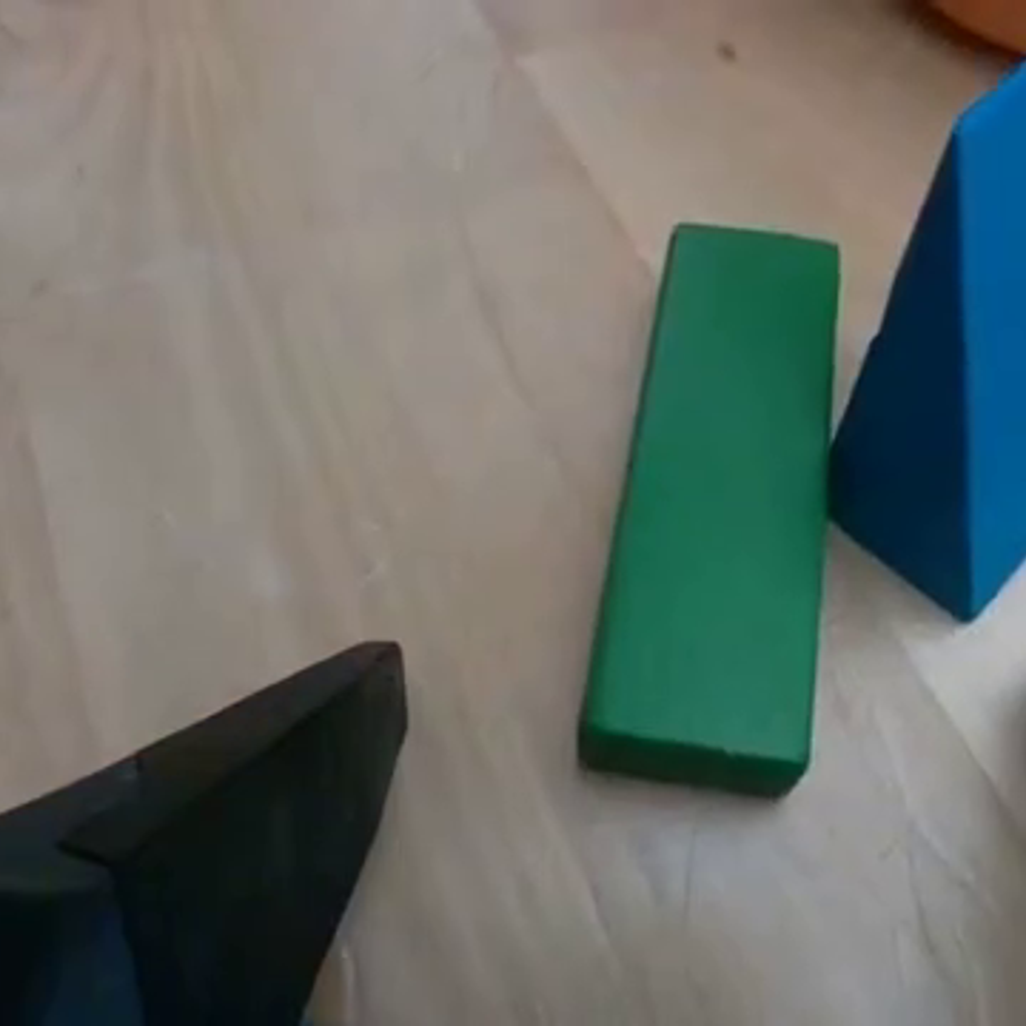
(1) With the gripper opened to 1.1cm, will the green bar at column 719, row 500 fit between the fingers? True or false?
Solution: False
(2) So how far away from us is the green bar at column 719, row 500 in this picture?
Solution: Around 10.6cm
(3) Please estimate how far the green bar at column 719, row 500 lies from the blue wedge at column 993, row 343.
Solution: Around 3.4cm
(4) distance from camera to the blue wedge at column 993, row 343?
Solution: Around 9.2cm
